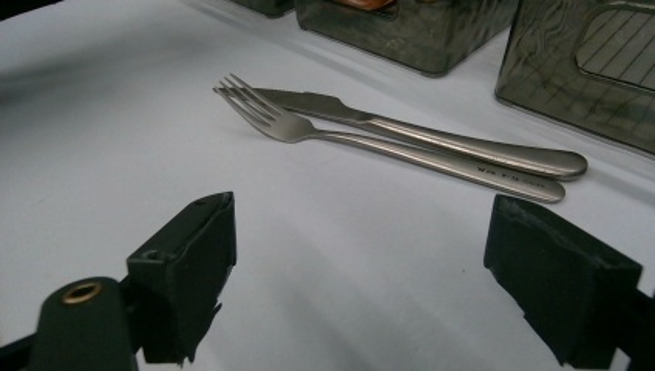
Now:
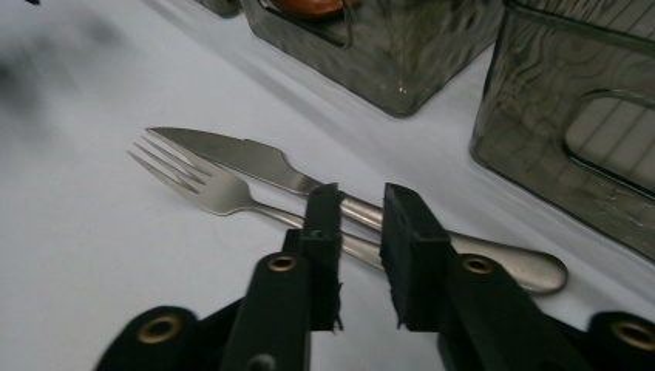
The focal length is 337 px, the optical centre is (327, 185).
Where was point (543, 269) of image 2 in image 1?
[566, 161]
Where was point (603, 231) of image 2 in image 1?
[608, 138]
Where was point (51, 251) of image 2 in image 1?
[134, 172]
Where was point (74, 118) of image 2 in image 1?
[142, 84]
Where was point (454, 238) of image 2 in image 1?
[493, 146]
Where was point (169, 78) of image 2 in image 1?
[227, 56]
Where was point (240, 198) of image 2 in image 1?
[306, 129]
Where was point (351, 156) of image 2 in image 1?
[397, 102]
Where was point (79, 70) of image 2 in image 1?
[142, 53]
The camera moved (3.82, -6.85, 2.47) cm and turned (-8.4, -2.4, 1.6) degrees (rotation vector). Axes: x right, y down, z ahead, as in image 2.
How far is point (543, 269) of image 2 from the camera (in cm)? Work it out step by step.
In image 1: (566, 161)
Lens distortion: small
With the camera's turn undone = (566, 161) rotated by (8.4, 2.4, -1.6) degrees = (592, 102)
Disparity in y = 102 - 269 = -167 px
Pixels from centre = 102 - 185 = -83 px
Depth = (focal length * move down - pixels from centre * move ahead) / disparity = (337 * (-6.85) - (-83) * 2.47) / (-167) = (-2308.45 - (-205.01)) / (-167) = -2103.44 / (-167) = 12.6 cm
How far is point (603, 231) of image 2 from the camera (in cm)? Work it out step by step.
In image 1: (608, 138)
Lens distortion: small
With the camera's turn undone = (608, 138) rotated by (8.4, 2.4, -1.6) degrees = (641, 75)
Disparity in y = 75 - 231 = -156 px
Pixels from centre = 75 - 185 = -110 px
Depth = (focal length * move down - pixels from centre * move ahead) / disparity = (337 * (-6.85) - (-110) * 2.47) / (-156) = (-2308.45 - (-271.7)) / (-156) = -2036.75 / (-156) = 13.1 cm
